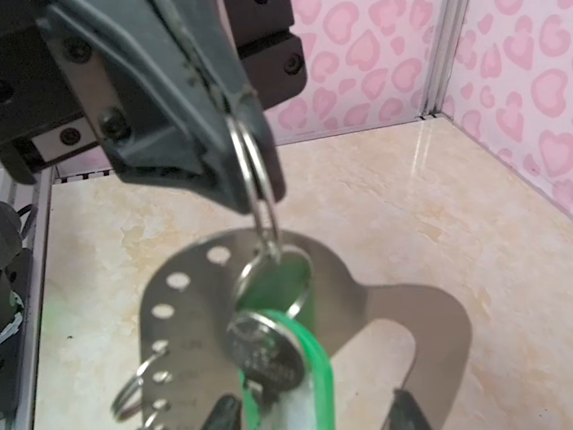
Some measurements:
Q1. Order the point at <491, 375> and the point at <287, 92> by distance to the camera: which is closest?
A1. point at <287, 92>

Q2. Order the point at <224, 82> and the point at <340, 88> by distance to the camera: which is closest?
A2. point at <224, 82>

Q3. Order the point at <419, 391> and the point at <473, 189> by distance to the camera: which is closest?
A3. point at <419, 391>

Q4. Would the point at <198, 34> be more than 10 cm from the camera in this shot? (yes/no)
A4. no

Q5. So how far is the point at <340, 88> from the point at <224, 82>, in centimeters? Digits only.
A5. 80.9

